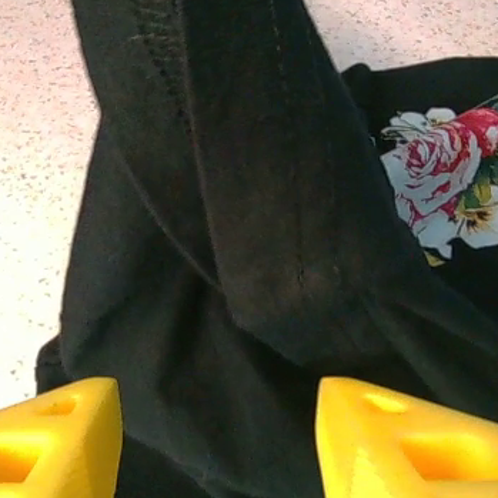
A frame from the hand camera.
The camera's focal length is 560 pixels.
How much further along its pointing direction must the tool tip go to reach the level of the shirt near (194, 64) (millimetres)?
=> 13 mm
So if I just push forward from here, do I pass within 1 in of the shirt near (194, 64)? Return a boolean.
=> False
